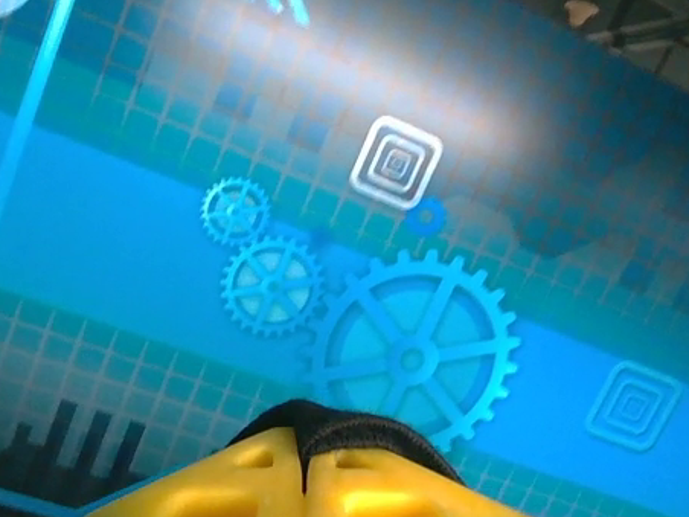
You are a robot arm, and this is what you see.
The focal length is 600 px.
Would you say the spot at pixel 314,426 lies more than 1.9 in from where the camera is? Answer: Yes
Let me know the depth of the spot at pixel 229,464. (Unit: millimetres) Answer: 77 mm
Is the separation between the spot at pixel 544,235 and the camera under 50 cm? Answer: No
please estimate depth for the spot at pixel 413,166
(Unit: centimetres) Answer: 70.9 cm
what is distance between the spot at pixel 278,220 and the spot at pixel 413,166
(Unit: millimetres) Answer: 172 mm
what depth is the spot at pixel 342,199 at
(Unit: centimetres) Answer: 70.2 cm
